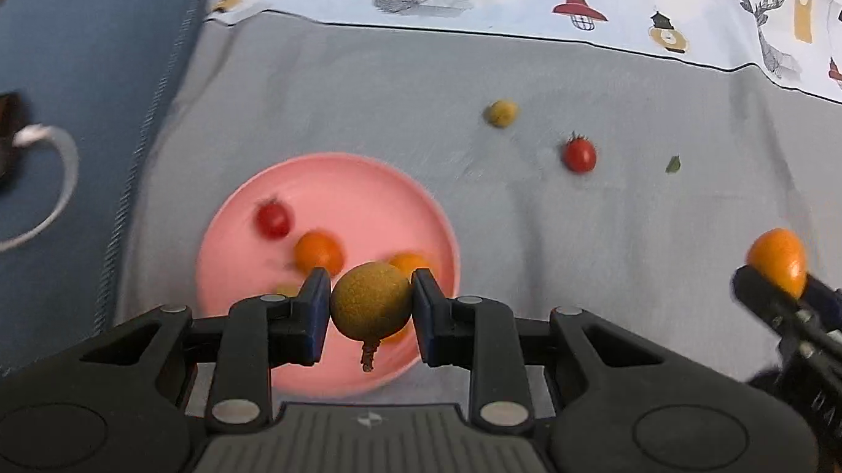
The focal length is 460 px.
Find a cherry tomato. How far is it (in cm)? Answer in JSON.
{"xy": [273, 219], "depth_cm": 36.0}
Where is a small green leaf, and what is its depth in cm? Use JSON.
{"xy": [674, 164], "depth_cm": 41.8}
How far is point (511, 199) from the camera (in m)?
0.401
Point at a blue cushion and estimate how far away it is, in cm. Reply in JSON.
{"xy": [78, 53], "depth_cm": 31.4}
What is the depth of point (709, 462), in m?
0.039
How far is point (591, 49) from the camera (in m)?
0.511
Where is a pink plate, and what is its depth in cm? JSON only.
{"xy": [360, 182], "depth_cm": 39.0}
